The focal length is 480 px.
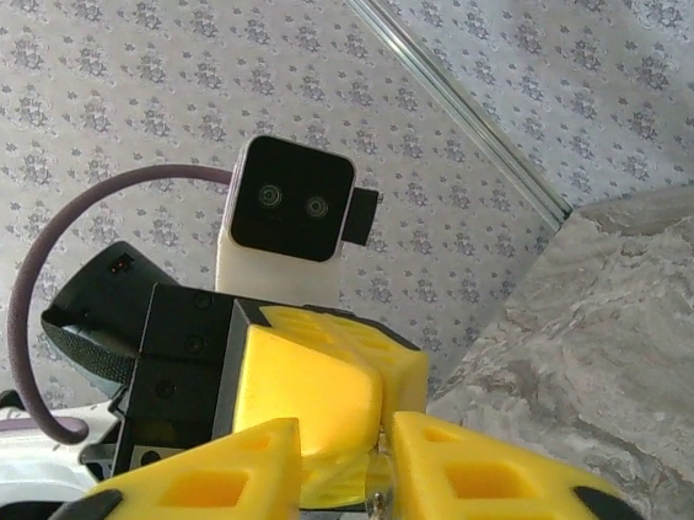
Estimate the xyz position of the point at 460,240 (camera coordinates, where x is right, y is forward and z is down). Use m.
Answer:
(0.209, 0.888, -0.037)

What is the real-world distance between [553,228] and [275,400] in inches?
37.05

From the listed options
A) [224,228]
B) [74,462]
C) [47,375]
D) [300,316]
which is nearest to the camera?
[300,316]

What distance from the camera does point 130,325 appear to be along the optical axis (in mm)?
223

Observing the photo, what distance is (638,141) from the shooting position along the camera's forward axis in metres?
0.698

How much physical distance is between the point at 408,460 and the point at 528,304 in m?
0.741

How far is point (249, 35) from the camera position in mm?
803

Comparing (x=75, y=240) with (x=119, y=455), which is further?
(x=75, y=240)

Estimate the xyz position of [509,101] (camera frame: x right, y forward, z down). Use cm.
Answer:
(27.8, 81.8, -27.2)

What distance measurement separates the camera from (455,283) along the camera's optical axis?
0.881 meters

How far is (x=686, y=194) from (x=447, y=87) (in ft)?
1.380

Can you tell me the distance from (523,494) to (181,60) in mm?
842

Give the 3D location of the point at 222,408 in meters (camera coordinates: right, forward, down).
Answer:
(-0.033, 0.127, 0.040)

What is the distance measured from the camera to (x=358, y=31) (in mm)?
856

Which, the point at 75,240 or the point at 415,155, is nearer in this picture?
the point at 75,240

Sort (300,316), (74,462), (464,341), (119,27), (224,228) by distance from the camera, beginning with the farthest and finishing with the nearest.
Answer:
1. (464,341)
2. (119,27)
3. (74,462)
4. (224,228)
5. (300,316)

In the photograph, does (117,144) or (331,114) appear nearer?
(117,144)

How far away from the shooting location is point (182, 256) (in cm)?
75.4

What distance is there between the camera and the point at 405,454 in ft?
0.250

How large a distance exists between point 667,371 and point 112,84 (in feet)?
2.718

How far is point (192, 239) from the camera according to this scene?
2.491ft

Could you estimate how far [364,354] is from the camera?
111 millimetres

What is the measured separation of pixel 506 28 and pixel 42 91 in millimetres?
704
